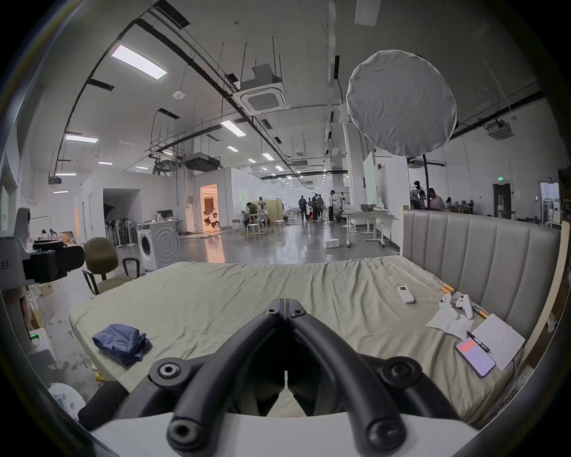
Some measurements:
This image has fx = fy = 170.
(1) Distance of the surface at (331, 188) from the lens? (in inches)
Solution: Looks like 305.6 in.
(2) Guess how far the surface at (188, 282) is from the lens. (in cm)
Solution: Estimated at 92.7 cm.
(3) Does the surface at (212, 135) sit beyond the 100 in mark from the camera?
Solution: Yes
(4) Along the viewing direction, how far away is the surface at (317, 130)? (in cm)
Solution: Looks like 751.0 cm.
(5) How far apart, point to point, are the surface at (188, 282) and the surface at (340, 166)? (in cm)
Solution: About 815.1 cm apart.
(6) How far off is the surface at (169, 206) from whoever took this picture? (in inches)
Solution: It's roughly 273.9 in from the lens.
